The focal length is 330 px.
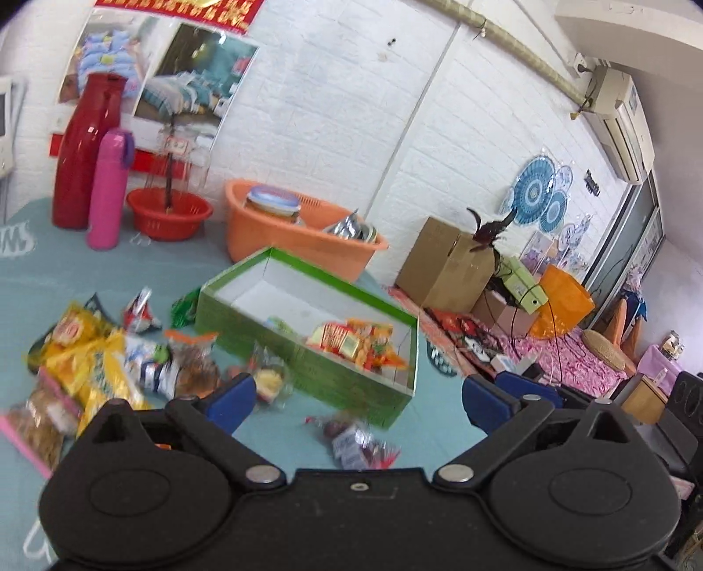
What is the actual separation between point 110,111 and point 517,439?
65.9 centimetres

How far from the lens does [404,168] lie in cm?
83.8

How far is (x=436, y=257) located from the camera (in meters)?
0.94

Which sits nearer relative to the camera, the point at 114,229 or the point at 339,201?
the point at 114,229

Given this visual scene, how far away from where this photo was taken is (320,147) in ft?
2.33

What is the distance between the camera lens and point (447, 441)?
402mm

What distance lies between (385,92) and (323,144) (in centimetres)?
20.7

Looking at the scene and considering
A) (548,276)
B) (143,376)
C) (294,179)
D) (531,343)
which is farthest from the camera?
(548,276)

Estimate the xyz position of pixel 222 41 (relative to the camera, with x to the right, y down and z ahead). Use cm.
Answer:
(-27.2, -51.0, 44.8)

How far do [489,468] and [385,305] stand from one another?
477 mm

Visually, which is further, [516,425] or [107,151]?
[107,151]

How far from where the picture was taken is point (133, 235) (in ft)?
1.62

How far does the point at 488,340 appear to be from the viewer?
972mm

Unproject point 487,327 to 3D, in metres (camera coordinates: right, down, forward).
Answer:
(0.430, 0.090, 1.045)

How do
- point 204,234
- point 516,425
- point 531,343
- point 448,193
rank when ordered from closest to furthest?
1. point 516,425
2. point 204,234
3. point 448,193
4. point 531,343

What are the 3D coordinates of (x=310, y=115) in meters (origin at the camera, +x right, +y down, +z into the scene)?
(-0.113, -0.421, 0.649)

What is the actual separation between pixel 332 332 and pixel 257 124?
0.51 m

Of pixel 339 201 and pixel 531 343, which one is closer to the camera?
pixel 339 201

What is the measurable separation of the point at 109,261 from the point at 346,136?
1.919 ft

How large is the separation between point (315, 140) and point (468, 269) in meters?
0.57

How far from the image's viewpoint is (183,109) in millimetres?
499

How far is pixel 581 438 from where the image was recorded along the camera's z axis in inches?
2.49

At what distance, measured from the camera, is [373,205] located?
0.86m
